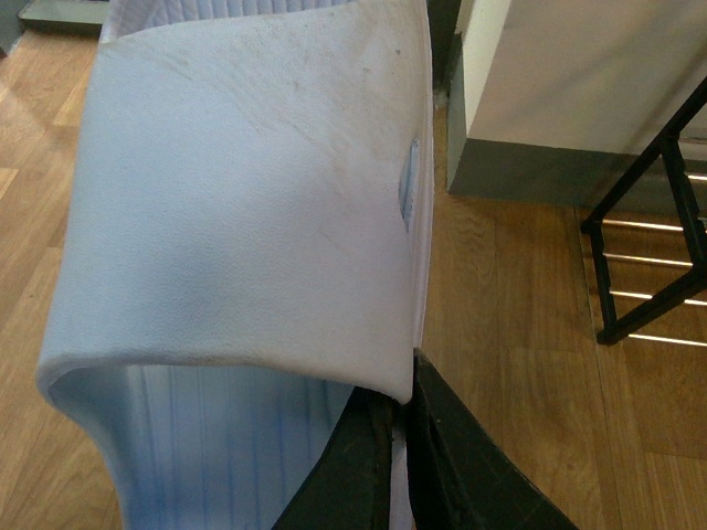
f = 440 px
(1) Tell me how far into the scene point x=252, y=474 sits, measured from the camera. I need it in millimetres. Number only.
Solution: 122
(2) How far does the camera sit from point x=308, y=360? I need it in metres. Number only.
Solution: 0.065
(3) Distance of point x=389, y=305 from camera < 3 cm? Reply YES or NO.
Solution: NO
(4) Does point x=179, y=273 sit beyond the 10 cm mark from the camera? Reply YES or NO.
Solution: NO
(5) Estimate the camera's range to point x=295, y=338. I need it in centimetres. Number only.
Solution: 6.5
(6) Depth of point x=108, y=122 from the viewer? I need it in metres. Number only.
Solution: 0.082
